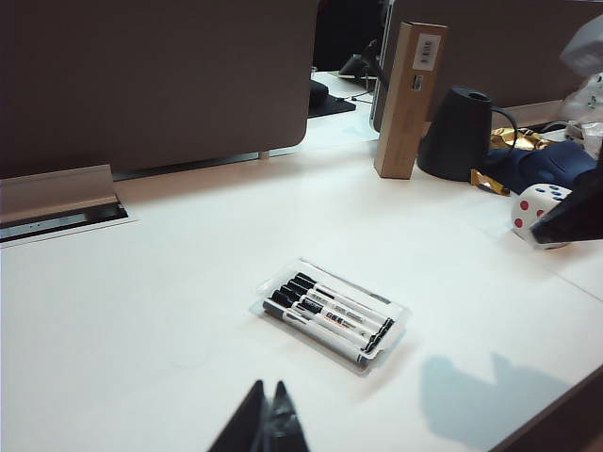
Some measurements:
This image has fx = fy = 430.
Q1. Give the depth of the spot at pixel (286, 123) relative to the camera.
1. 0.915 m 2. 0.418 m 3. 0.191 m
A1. 1. 0.915 m

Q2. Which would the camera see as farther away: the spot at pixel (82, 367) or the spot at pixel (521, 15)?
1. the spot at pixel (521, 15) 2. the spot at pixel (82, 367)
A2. 1. the spot at pixel (521, 15)

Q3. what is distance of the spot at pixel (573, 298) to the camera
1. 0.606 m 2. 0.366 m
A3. 1. 0.606 m

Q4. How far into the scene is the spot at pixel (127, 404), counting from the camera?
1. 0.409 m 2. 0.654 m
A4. 1. 0.409 m

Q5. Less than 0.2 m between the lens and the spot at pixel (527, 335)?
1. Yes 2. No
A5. 2. No

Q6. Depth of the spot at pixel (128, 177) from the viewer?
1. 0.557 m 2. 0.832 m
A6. 2. 0.832 m

